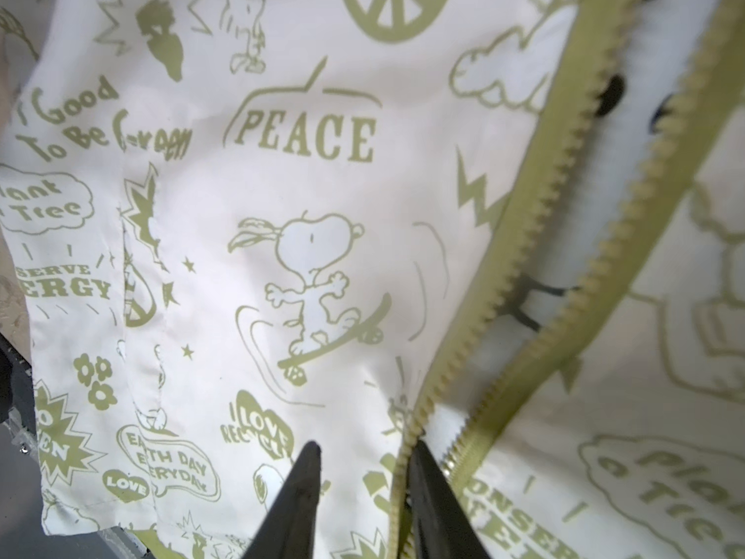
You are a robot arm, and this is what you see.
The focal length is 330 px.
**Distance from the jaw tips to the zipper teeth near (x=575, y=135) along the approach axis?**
Approximately 15 mm.

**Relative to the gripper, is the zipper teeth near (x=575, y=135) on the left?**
No.

